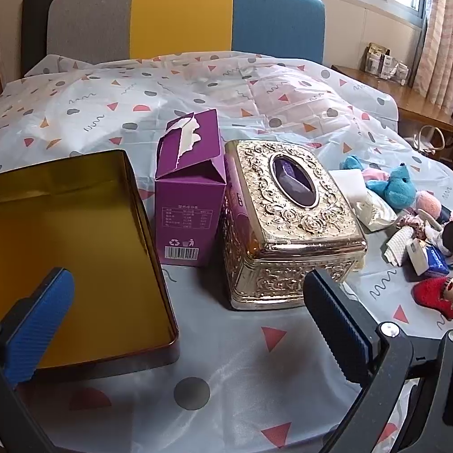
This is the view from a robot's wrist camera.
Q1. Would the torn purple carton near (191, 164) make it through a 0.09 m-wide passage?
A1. yes

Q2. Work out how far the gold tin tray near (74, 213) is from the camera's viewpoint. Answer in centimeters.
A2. 34.5 cm

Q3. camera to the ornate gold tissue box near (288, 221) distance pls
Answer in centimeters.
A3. 21.2 cm

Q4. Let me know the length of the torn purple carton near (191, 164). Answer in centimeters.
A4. 15.8 cm

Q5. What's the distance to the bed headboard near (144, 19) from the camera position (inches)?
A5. 34.4 in

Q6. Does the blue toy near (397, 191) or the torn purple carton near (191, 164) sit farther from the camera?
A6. the blue toy

